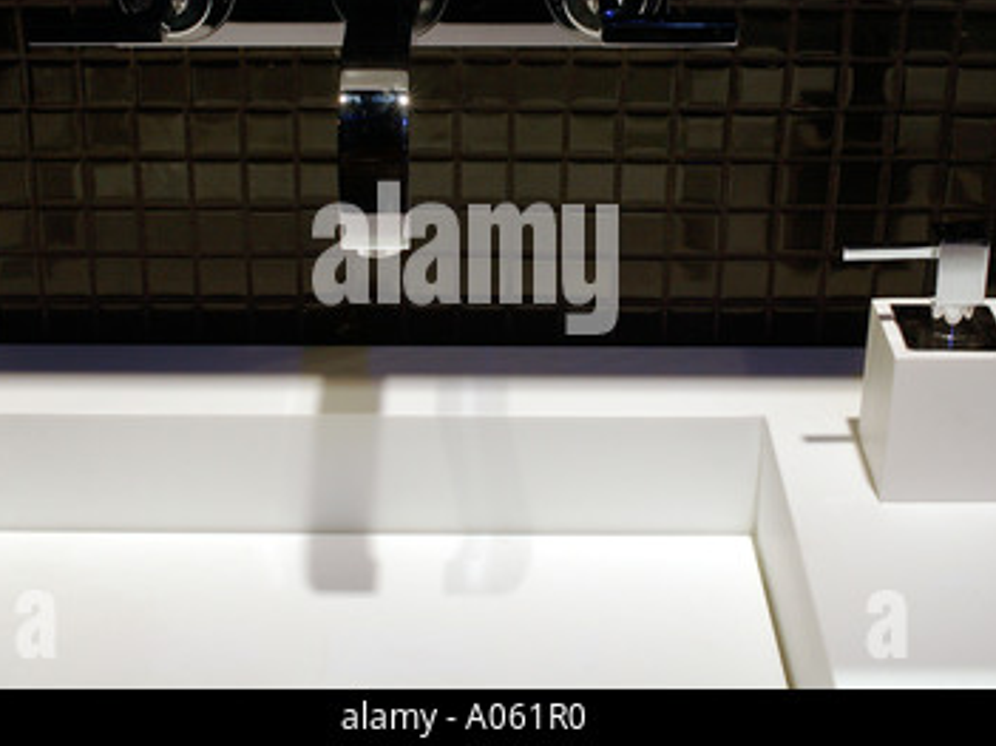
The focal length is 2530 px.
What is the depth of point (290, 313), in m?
1.364
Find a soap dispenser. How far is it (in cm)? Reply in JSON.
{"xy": [943, 381], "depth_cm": 120.0}
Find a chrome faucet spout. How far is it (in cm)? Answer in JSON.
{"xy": [381, 58], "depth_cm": 114.1}
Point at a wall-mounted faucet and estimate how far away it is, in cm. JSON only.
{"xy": [387, 15], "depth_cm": 117.7}
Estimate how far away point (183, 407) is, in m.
1.299
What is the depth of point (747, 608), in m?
1.255
